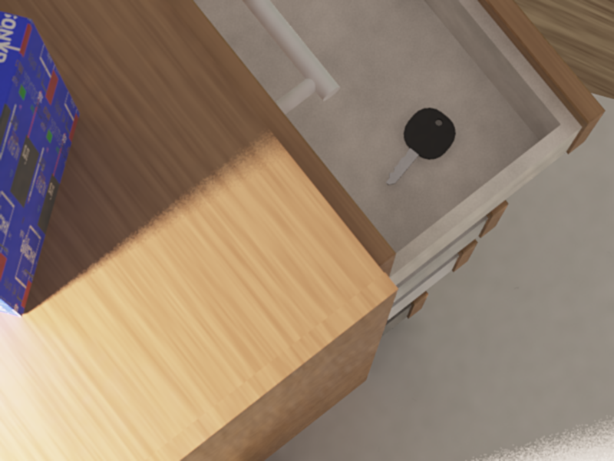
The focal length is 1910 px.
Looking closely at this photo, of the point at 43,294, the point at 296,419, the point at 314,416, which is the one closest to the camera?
the point at 43,294

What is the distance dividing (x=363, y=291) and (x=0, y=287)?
0.173 m

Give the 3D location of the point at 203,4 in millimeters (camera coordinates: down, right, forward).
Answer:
(-130, -60, 1099)

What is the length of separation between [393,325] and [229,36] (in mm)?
313

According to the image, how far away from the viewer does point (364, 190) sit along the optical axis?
3.547 feet

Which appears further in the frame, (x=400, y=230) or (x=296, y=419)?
(x=296, y=419)

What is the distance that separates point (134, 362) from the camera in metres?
0.883

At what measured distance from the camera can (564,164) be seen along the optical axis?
1379 millimetres

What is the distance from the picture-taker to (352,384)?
1.286 meters

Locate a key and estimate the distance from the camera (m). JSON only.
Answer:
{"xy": [424, 139], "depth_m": 1.083}

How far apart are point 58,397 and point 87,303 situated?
0.045m

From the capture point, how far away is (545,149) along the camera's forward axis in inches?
40.20

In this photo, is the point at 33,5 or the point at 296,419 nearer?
the point at 33,5

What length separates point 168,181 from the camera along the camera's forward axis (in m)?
0.897

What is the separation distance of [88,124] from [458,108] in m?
0.267

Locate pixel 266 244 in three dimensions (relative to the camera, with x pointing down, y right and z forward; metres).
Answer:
(0.007, -0.019, 0.892)

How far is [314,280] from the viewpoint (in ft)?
2.917

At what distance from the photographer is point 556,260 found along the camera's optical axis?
1.368 metres
